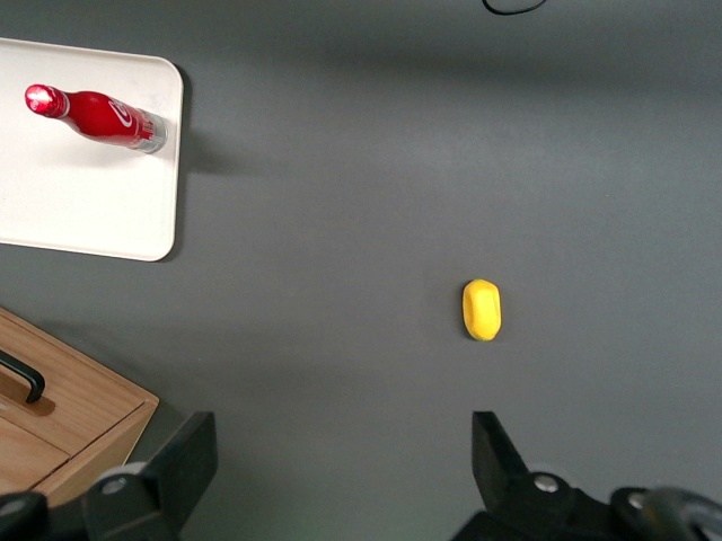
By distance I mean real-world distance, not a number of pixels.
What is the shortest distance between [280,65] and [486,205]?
326 mm

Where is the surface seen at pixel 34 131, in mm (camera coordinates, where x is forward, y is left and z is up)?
(578, 445, 188)

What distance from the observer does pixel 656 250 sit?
23.00 inches

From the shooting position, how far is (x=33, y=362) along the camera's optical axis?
54.9 centimetres

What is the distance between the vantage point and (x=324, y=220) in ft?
1.92

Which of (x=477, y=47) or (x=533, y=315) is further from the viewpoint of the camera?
(x=533, y=315)

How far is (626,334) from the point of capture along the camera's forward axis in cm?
60.1

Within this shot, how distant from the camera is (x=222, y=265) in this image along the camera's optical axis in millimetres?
597

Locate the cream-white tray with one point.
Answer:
(79,203)

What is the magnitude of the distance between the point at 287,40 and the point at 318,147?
0.461 ft

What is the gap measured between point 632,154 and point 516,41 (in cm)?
21.3

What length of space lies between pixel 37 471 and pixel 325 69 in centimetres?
55.1

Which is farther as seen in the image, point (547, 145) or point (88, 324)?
point (88, 324)

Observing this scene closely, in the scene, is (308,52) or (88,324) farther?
(88,324)

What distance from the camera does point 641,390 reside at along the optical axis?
0.61 m

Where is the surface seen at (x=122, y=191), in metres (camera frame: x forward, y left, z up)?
(0.585, 0.331, 0.109)

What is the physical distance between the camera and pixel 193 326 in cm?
61.0

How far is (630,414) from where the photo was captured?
0.62 m
